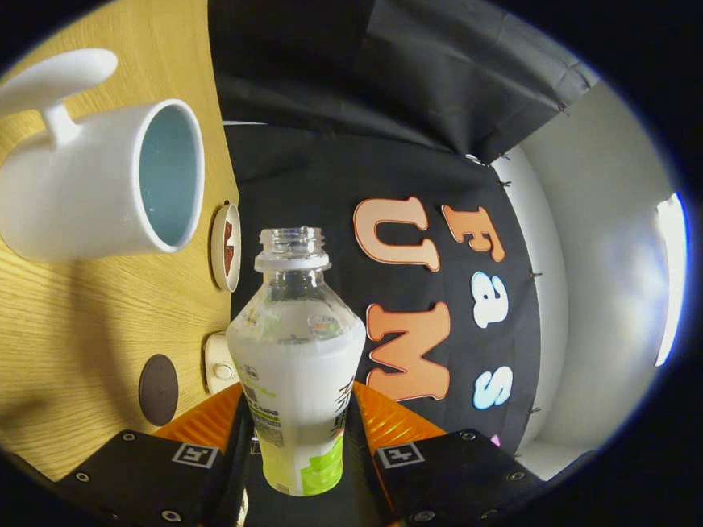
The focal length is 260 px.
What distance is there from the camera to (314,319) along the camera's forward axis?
0.09m

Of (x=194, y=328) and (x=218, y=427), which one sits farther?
(x=194, y=328)

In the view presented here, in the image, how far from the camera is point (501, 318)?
910 millimetres

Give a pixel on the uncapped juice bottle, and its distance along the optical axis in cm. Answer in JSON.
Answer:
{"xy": [296, 359], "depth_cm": 7.9}

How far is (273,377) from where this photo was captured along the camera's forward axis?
81mm

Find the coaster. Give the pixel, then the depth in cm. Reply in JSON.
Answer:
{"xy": [158, 390], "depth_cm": 18.8}

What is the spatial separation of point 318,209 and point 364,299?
347 mm

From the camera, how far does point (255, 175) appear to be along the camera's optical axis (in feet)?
2.69

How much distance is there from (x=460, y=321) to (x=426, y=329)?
155 millimetres

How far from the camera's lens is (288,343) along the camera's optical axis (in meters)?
0.08

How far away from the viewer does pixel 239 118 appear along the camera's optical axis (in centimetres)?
77.0

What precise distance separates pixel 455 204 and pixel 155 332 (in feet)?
3.60

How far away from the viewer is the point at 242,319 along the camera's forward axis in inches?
3.57

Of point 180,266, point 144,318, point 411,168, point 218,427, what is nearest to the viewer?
point 218,427

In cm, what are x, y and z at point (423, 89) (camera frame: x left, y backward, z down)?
(-30.3, -72.8, -71.5)

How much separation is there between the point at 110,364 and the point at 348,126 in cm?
106.9

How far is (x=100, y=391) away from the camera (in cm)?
10.1

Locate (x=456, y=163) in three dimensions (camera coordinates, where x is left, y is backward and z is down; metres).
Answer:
(-0.539, -1.149, -0.554)

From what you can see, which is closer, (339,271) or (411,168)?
(339,271)

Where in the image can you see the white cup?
(96, 187)
